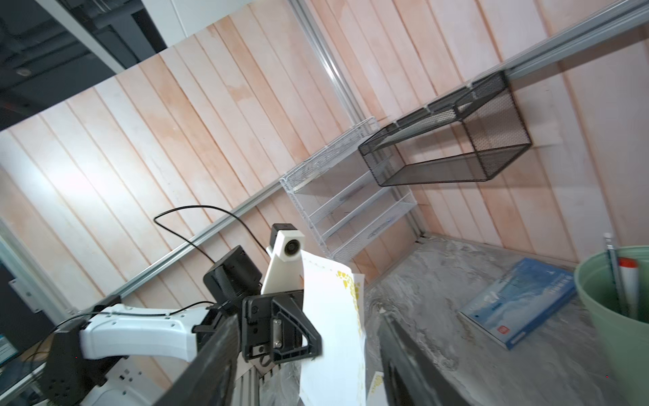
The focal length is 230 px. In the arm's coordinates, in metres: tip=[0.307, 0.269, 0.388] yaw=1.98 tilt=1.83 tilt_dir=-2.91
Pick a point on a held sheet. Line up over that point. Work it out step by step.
Held sheet: pixel (333, 317)
Where the gripper would land: below the image
Gap right in the image ~ -0.016 m
Gap up in the image ~ 0.094 m
Image right, in the arm's axes = (cos(yaw), sin(yaw)) = (cos(1.98), sin(1.98)) = (-0.398, 0.917)
Image up, in the arm's axes = (-sin(yaw), cos(yaw)) = (-0.917, -0.398)
Move = gap right * image right + gap up * image up = -0.016 * (-0.398, 0.917) + 0.094 * (-0.917, -0.398) = (-0.080, -0.052) m
Goal = tip + move = (0.307, 0.269) + (-0.080, -0.052) = (0.227, 0.217) m
Distance to move = sqrt((-0.080)**2 + (-0.052)**2) = 0.095 m
Lined up before moving (within 0.02 m)? 0.095 >= 0.02, so no
